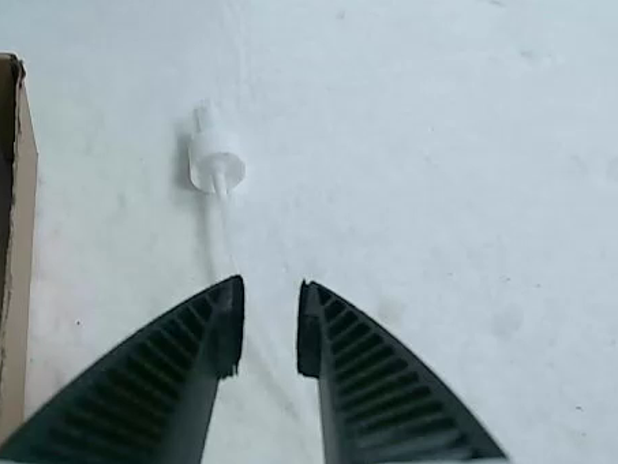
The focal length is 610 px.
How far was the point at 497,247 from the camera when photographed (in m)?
0.291

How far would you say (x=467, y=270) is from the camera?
0.279 m

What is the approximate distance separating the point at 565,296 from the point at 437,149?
0.315 ft

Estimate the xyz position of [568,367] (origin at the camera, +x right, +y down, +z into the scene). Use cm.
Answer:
(10.5, 5.5, 25.9)

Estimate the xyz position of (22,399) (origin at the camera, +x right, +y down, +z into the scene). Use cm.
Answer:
(-9.7, 5.7, 20.7)

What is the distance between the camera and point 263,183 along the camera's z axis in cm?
29.0

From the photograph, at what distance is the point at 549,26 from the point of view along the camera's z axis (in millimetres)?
415

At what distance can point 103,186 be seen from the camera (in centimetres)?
27.1

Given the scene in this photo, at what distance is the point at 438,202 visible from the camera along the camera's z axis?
0.302m

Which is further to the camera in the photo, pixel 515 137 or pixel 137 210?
pixel 515 137

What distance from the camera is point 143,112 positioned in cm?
30.5

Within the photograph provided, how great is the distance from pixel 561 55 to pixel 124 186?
0.287 meters

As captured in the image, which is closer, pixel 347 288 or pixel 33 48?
pixel 347 288

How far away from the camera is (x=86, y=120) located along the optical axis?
0.965 ft

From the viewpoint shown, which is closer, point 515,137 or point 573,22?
point 515,137

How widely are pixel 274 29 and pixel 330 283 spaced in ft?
0.584

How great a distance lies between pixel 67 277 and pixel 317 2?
0.797 ft
